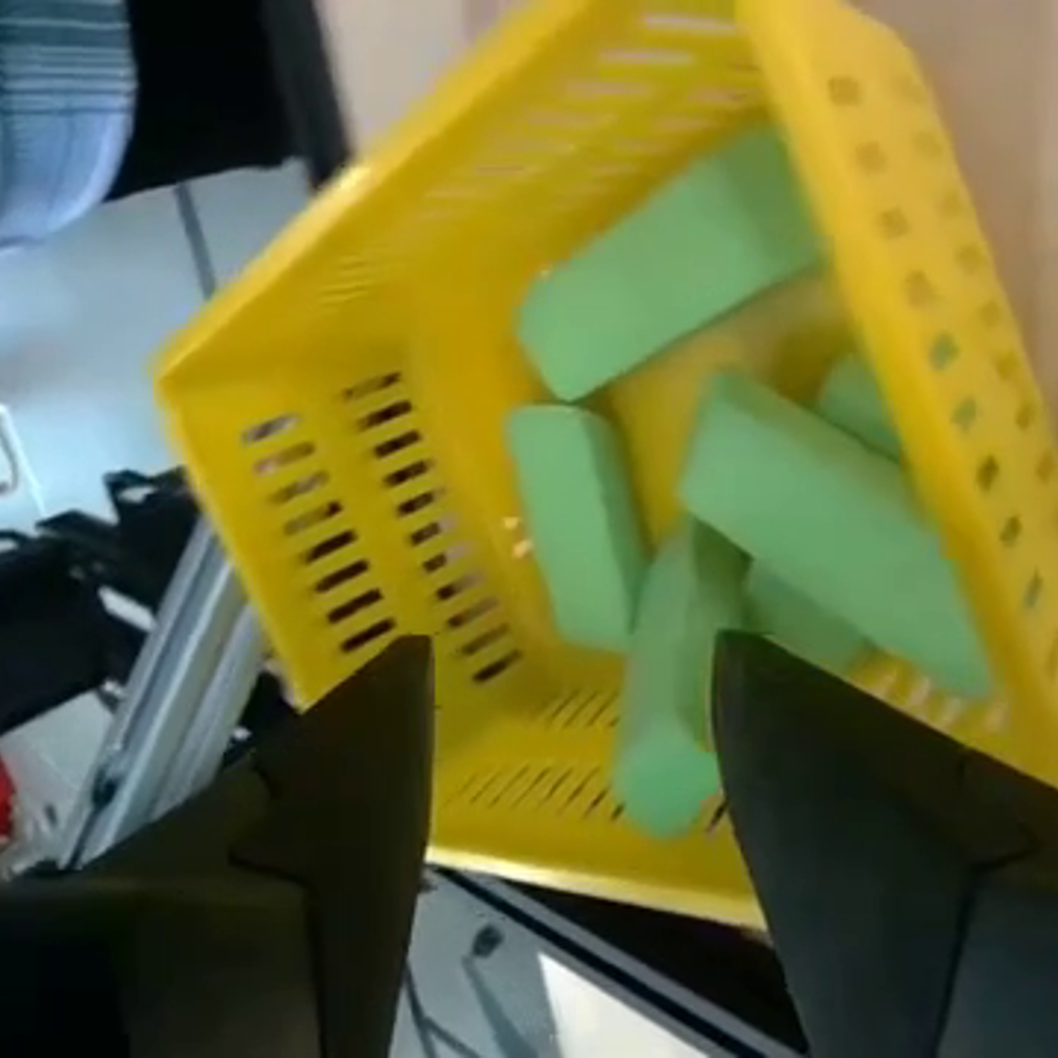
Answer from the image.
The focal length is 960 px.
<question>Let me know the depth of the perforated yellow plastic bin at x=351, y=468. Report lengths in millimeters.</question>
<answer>Approximately 211 millimeters.</answer>
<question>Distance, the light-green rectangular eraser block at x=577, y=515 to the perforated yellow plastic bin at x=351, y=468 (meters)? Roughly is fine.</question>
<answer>Approximately 0.06 meters.</answer>
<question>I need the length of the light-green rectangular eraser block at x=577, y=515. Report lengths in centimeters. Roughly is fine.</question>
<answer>Approximately 5 centimeters.</answer>
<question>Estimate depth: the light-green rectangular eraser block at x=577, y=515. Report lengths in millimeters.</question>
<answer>Approximately 186 millimeters.</answer>
